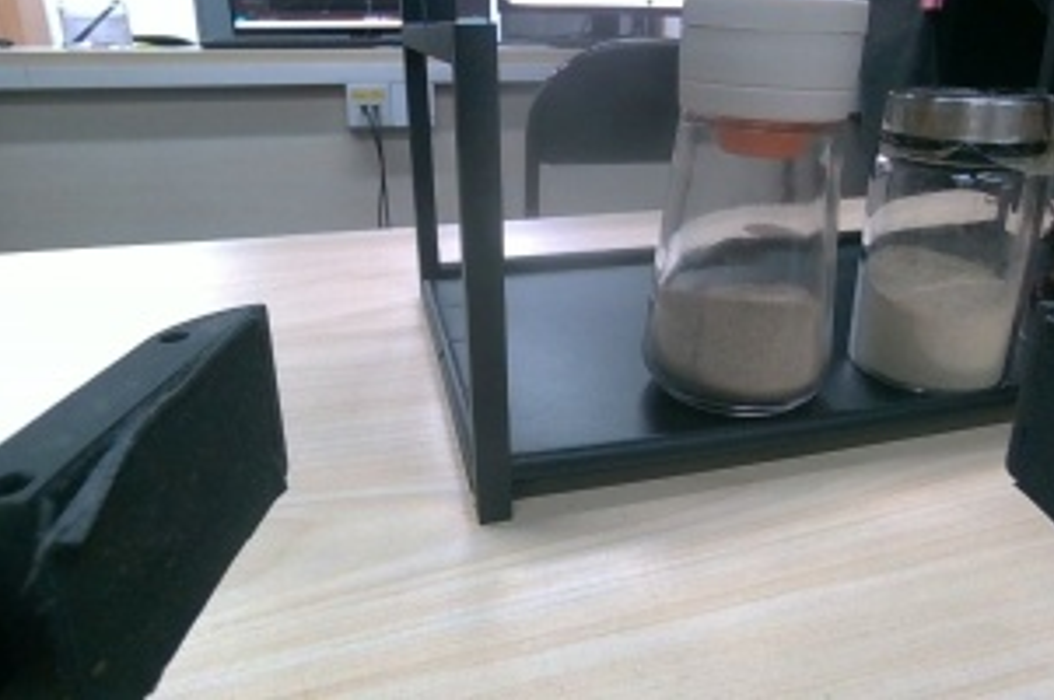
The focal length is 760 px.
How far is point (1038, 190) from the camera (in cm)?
31.7
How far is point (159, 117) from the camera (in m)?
1.464
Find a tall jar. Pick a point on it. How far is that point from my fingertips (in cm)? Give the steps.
Where the fingertips would meet: pixel (636, 333), depth ~ 11.4 cm
Tall jar: pixel (751, 211), depth ~ 30.6 cm
Ahead = object depth - fingertip depth = 30.6 - 11.4 = 19.2 cm
Right of the fingertips ~ 6.2 cm
Down from the fingertips ~ -3.6 cm
Distance = sqrt(ahead**2 + right**2 + down**2) = sqrt(19.2**2 + 6.2**2 + (-3.6)**2) = 20.5 cm
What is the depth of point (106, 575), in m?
0.063
